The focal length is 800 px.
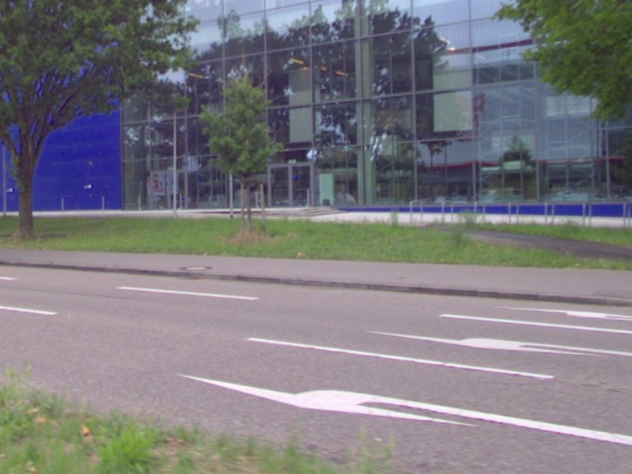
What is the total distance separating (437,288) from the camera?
15.1 meters

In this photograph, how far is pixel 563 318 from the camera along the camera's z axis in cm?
1142

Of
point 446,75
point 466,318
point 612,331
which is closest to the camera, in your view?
point 612,331

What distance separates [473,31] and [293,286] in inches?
967

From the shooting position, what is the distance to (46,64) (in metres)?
24.1

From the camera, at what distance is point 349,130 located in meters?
54.3

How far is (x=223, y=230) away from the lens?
91.8 feet

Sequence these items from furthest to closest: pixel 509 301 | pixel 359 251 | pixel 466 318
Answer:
pixel 359 251, pixel 509 301, pixel 466 318

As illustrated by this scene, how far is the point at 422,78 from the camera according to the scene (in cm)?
5250

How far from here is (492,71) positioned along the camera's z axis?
3752 cm

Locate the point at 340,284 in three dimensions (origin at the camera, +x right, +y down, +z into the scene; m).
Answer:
(0.42, 0.89, 15.99)

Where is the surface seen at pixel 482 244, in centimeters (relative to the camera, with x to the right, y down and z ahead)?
(411, 16, 2181)

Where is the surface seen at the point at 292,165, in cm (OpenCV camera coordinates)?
(-131, -359, 4221)

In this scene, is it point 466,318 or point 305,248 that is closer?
point 466,318

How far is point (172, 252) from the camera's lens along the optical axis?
2250 centimetres

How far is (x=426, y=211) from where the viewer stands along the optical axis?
39118 millimetres

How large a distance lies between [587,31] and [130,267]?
12.1m

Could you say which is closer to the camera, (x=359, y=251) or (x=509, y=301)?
(x=509, y=301)

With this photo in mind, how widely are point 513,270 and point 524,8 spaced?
322 inches

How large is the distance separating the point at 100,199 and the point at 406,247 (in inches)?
1255

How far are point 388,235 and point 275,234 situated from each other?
3.77 metres

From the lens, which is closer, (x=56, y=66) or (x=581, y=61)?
(x=581, y=61)

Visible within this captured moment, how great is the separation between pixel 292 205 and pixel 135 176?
2855 cm
